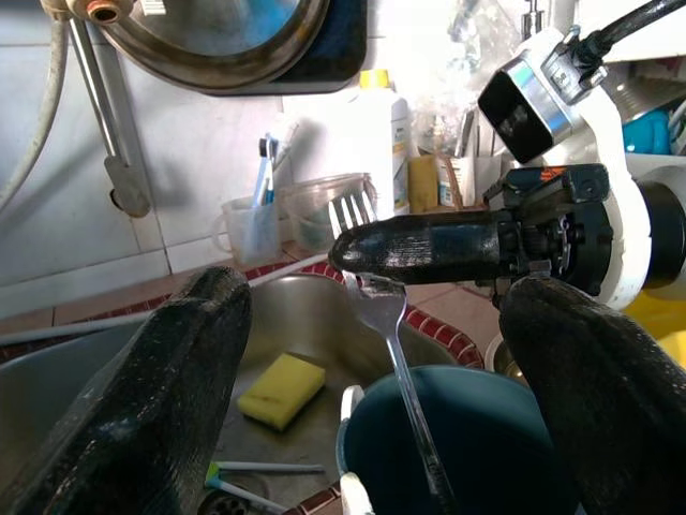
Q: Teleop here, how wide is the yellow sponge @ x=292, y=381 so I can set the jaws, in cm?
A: Just about 9.3 cm.
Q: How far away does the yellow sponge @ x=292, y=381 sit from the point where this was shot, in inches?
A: 21.1 in or so.
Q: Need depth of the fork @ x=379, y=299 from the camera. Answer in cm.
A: It's roughly 18.8 cm from the lens.
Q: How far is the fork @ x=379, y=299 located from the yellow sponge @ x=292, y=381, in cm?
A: ~38.3 cm
